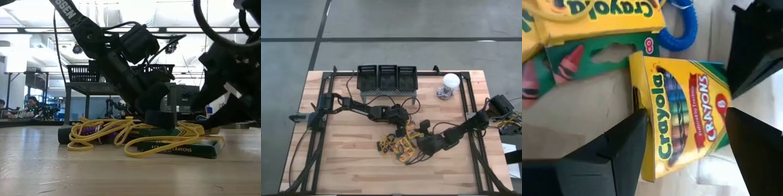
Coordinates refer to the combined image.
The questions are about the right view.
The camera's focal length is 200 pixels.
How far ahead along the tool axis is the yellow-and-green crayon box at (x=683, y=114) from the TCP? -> 1.8 cm more.
